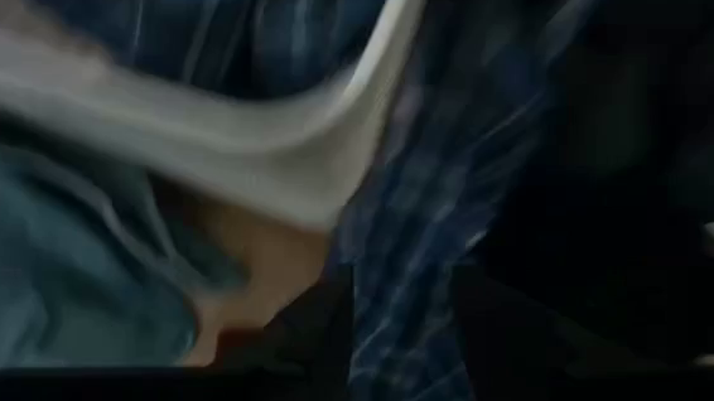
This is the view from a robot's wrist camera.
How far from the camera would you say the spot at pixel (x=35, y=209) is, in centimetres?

About 22.7 cm.

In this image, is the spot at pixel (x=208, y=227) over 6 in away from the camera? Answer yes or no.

Yes.

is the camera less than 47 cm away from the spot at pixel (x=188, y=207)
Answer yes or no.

Yes.

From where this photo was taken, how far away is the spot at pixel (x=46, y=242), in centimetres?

About 22.8 cm.

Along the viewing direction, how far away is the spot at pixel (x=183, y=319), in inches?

About 10.4 in.

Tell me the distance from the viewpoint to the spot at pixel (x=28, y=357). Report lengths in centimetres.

About 19.3 cm.

